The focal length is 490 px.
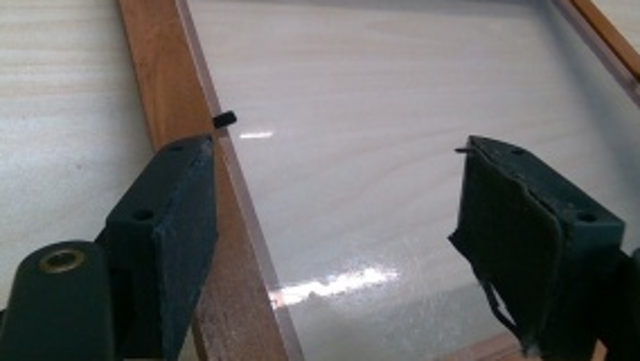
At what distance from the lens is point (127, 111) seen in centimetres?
15.7

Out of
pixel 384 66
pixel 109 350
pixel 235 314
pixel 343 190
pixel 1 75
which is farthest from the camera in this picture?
pixel 384 66

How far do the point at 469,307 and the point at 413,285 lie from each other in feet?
0.08

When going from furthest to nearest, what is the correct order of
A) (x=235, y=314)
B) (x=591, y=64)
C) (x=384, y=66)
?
(x=591, y=64)
(x=384, y=66)
(x=235, y=314)

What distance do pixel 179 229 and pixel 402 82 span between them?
0.16m

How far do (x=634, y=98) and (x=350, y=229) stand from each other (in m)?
0.17

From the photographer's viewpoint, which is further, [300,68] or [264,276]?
[300,68]

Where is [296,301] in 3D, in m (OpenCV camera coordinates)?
(-0.008, 0.038, 0.158)

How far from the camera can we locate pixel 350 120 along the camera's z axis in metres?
0.20

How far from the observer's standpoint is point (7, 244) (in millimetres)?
129

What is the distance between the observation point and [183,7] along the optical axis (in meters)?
0.16

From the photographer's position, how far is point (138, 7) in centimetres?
14.7

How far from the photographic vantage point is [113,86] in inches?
6.21

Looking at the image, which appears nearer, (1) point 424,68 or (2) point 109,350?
(2) point 109,350

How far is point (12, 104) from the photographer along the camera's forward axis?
0.14m

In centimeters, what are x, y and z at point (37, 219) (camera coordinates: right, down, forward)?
(-7.9, 1.1, 13.4)

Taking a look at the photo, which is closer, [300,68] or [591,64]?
[300,68]

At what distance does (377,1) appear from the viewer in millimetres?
232

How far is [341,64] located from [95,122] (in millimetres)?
102

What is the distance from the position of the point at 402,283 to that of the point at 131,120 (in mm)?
108

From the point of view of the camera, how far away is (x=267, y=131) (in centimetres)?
17.7

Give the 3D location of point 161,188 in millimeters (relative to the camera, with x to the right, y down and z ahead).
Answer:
(-25, 1, 77)

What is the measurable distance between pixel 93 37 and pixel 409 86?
0.13 metres
